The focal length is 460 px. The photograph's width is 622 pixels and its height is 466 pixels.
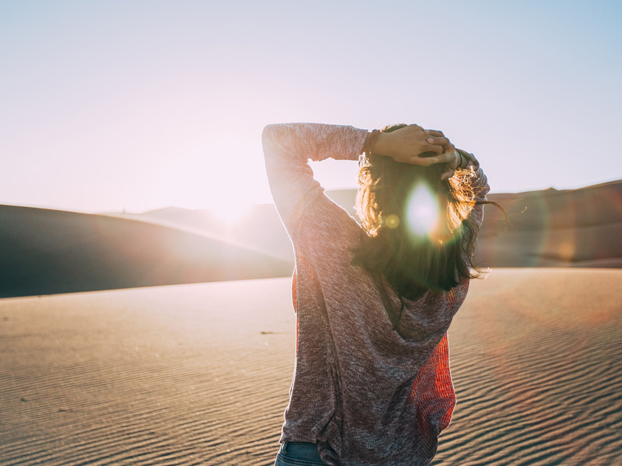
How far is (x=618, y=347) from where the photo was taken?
666 cm

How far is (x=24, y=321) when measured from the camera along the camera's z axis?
441 inches

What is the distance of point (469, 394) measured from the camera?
17.3 ft

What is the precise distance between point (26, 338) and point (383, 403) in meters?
9.86

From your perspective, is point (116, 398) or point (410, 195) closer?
point (410, 195)

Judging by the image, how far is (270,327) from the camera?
985cm

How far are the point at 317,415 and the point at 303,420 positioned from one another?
4cm

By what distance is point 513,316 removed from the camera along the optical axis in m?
9.75

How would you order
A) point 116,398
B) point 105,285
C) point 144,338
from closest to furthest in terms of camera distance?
point 116,398
point 144,338
point 105,285

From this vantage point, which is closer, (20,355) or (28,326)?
(20,355)

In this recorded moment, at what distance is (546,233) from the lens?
37.9m

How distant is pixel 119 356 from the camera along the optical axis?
25.0ft

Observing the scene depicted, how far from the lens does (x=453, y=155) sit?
1.03m

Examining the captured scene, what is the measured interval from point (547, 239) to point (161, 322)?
32.9 m

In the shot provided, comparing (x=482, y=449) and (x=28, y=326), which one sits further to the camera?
(x=28, y=326)

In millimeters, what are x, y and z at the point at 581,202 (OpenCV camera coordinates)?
(26322, -2982, 43497)

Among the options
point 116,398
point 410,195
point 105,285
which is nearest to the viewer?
point 410,195

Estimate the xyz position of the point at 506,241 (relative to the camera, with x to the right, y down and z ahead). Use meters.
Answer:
(15.94, 0.67, 36.71)

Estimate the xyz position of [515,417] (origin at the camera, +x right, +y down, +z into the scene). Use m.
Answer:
(2.08, 1.88, 4.59)

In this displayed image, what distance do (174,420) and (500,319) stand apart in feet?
23.6

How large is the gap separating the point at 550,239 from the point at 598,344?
31897mm

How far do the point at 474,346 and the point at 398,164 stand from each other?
23.2 feet

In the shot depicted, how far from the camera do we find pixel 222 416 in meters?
4.92
